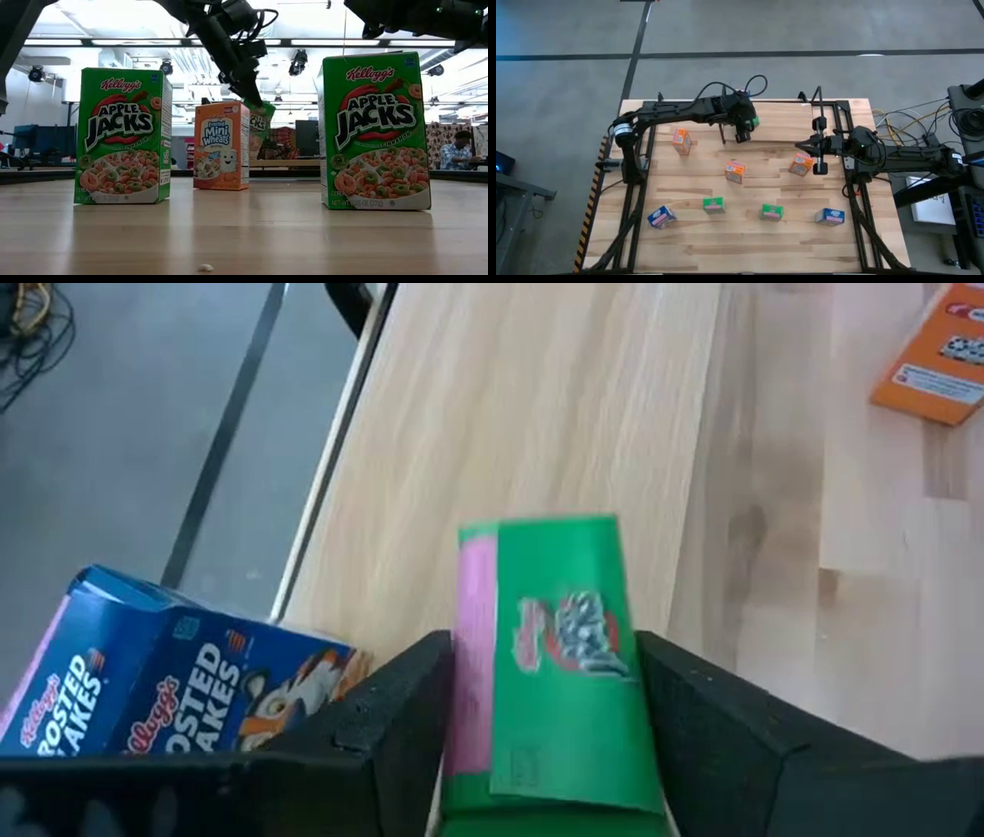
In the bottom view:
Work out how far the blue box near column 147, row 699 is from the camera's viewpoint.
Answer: It's 139 millimeters away.
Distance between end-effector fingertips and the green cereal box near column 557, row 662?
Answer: About 17 millimeters straight-line.
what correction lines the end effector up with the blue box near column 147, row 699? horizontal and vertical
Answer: Shift it 109 millimeters to the left and 28 millimeters down.
